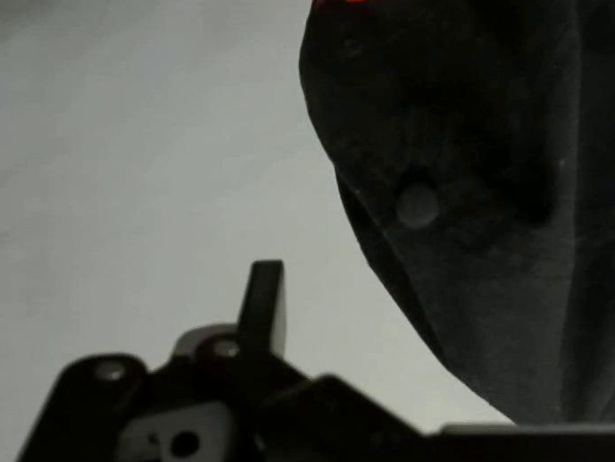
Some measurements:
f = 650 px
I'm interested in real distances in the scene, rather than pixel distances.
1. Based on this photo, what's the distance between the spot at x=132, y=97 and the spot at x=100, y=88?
9 centimeters
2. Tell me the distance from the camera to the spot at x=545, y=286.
20 centimeters
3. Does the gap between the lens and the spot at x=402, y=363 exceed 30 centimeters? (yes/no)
Yes
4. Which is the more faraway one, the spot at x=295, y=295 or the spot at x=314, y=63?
The spot at x=295, y=295
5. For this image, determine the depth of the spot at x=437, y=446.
8 centimeters
